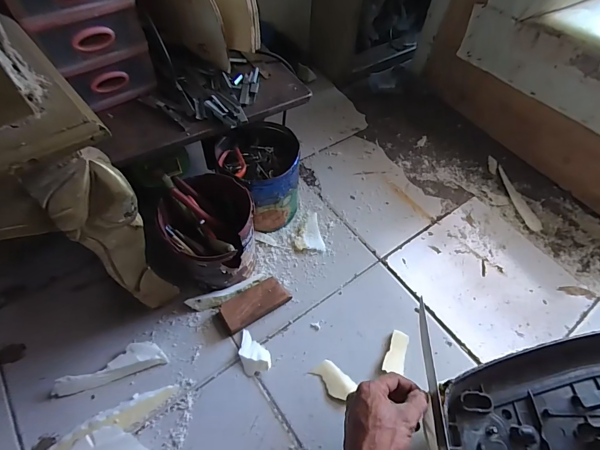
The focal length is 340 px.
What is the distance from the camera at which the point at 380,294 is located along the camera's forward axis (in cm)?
60.7

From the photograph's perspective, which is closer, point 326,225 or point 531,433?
point 531,433

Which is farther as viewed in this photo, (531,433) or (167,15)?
(167,15)

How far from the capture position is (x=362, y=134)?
0.850 meters

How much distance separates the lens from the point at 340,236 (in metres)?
0.676

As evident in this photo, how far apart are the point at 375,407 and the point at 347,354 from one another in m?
0.175

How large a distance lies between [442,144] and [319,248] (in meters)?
0.457

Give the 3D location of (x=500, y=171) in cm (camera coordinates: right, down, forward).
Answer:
(47.9, -12.6, 80.9)

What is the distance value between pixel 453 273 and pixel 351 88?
0.575 meters

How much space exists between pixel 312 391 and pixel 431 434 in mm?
182

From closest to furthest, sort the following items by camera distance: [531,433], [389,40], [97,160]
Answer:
[97,160] < [531,433] < [389,40]

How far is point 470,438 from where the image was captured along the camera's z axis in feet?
1.336

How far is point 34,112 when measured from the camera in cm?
27.7

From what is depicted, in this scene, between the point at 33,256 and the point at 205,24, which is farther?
the point at 33,256

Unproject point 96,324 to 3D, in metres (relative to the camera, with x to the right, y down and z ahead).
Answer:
(-0.332, 0.162, 0.569)

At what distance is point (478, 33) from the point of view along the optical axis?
2.593ft

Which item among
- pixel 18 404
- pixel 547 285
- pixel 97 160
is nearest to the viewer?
pixel 97 160

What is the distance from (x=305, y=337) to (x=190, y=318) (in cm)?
19.1

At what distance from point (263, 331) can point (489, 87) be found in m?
0.770

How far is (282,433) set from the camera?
483 mm

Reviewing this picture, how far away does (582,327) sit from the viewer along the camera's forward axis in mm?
590

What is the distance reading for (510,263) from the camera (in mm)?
659

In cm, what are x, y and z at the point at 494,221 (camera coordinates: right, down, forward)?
(41.0, -0.6, 71.4)
